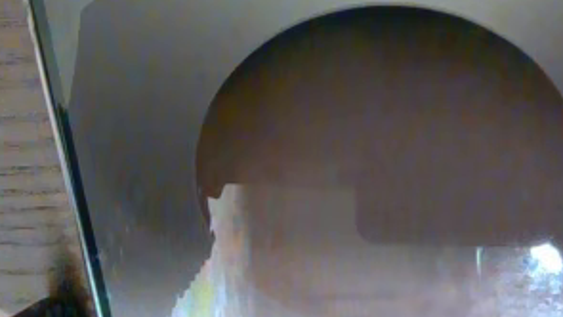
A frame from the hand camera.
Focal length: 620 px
what depth is the point at [354, 193] at
(A) 0.142 meters (B) 0.081 meters (C) 0.047 meters (D) 0.249 meters
=> (B)
what depth is the point at [60, 300] at
(A) 0.022 meters (B) 0.047 meters (C) 0.212 meters (D) 0.100 meters
=> (D)
what depth is the point at [92, 287] at
(A) 0.408 meters (B) 0.097 meters (C) 0.199 meters (D) 0.047 meters
=> (B)
what depth is the point at [166, 102] at
(A) 0.041 meters (B) 0.078 meters
=> (B)
what depth is the point at [279, 2] at
(A) 0.069 meters (B) 0.032 meters
=> (A)
what depth is the point at [375, 285] at
(A) 0.089 meters (B) 0.932 meters (C) 0.194 meters (D) 0.425 meters
=> (A)
Find the depth of the point at [138, 205].
(A) 0.168 meters (B) 0.634 meters (C) 0.327 meters (D) 0.087 meters
=> (D)
Now find how far the point at [60, 300] is from the point at [138, 205].
(A) 0.013 meters (B) 0.025 meters
=> (B)
